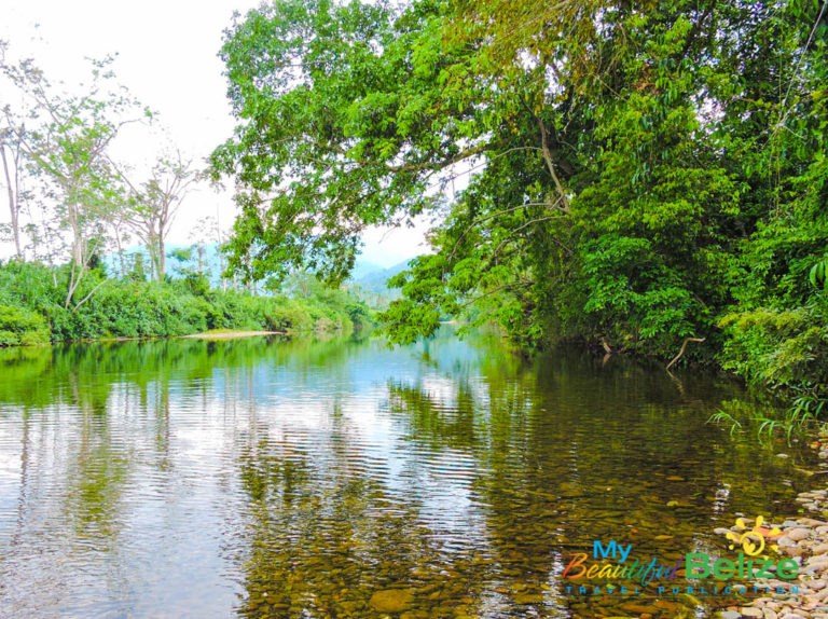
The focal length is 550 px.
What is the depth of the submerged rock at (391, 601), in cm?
328.1
